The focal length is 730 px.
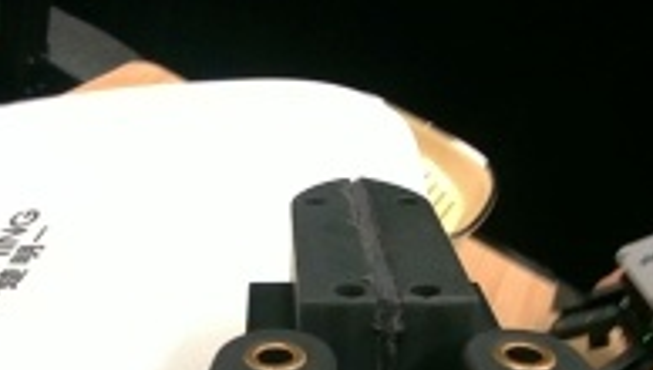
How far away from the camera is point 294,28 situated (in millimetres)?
1383

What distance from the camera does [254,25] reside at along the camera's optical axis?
4.658 ft

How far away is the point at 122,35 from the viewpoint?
1576 millimetres

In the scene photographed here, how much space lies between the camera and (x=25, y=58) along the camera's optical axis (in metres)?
1.65

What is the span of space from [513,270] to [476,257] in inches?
1.47

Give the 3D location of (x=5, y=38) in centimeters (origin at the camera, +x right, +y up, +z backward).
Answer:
(-69.9, 31.6, -160.5)

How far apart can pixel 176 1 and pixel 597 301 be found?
45.24 inches

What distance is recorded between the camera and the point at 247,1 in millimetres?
1406

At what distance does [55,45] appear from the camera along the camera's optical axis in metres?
1.92

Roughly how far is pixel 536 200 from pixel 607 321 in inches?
29.36

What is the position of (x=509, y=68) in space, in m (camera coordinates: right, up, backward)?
(0.296, 0.185, -1.220)

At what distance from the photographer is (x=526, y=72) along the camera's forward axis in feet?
3.97

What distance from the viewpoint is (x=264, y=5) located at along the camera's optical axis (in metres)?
1.39

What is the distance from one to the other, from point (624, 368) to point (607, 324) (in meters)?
0.03

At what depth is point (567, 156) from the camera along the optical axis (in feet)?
4.01

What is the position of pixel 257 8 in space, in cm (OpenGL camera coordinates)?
(-13.0, 32.6, -140.3)
